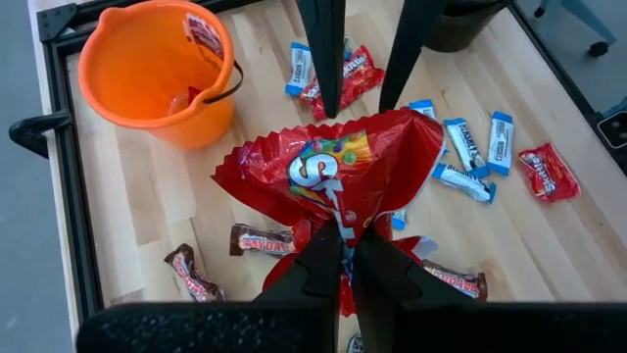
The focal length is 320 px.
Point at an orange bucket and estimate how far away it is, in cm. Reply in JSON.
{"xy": [158, 69], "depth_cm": 44.0}
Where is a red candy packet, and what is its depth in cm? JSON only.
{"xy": [333, 167], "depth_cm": 8.7}
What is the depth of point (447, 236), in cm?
42.1
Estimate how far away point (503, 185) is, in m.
0.44
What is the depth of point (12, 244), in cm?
123.3
